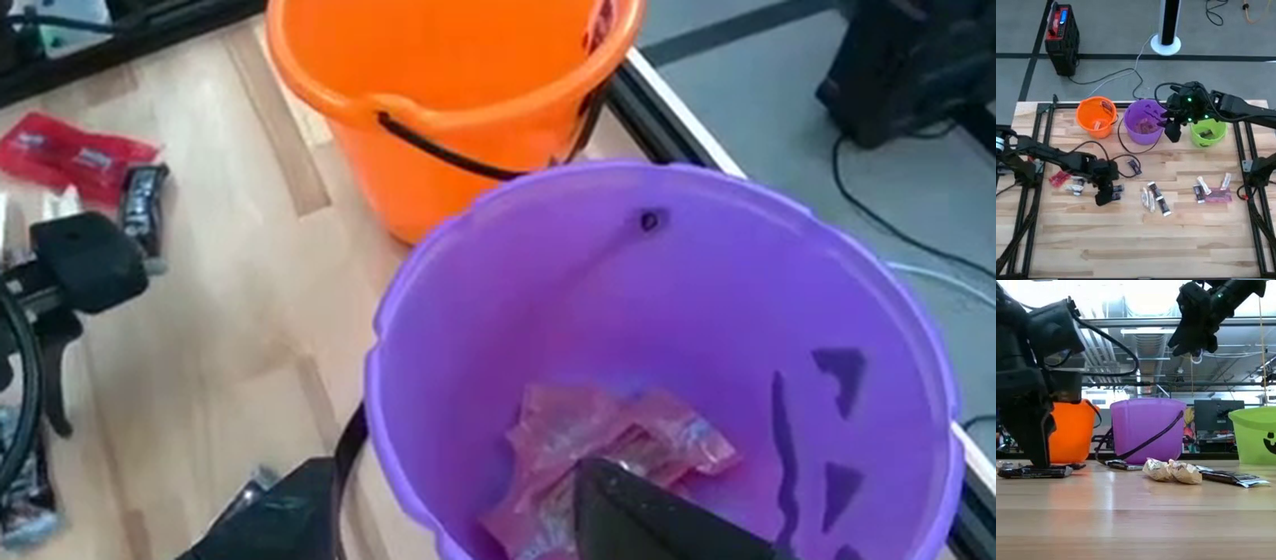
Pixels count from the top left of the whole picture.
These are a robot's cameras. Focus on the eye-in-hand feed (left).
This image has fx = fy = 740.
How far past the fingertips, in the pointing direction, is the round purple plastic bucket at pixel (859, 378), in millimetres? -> Approx. 143 mm.
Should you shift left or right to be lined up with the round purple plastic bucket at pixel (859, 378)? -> The round purple plastic bucket at pixel (859, 378)? right.
